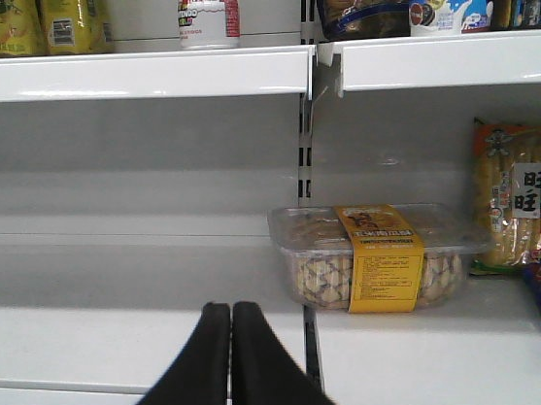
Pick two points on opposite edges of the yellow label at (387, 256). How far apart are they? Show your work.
Physical span ≈ 7.1 cm
Edges: (354, 261), (422, 252)
Span in pixels = √((422 − 354)² + (261 − 252)²) = 69 px
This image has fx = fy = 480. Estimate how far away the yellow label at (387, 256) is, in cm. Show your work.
Distance = focal length × physical span ÷ span in pixels = 480 × 7.1 ÷ 69 = 49.4 cm
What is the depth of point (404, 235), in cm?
53.2
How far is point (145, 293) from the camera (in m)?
0.640
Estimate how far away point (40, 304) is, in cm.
62.5
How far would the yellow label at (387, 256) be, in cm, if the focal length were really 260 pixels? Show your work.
Distance = focal length × physical span ÷ span in pixels = 260 × 7.1 ÷ 69 = 26.8 cm
